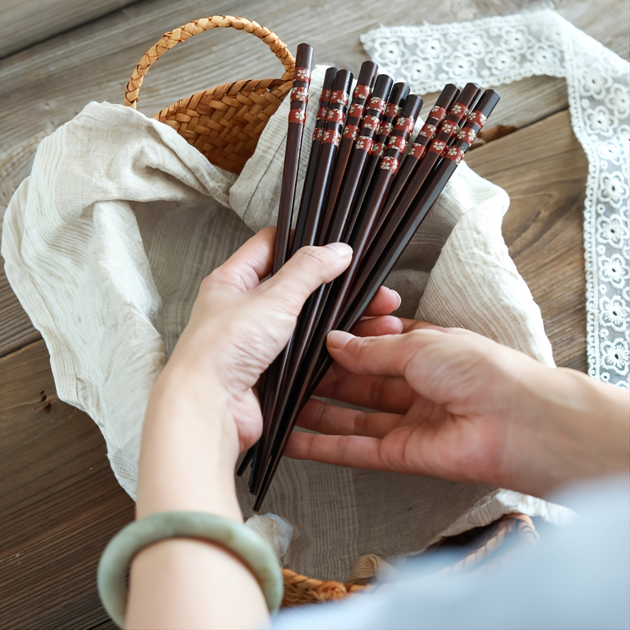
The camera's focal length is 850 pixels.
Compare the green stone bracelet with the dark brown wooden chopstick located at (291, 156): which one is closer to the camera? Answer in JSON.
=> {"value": "green stone bracelet"}
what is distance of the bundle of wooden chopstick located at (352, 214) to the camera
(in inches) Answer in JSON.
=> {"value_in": 17.8}
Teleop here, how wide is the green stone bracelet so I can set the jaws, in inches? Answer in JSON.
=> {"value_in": 2.5}
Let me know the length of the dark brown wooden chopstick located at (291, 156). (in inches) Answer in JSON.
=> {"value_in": 9.0}
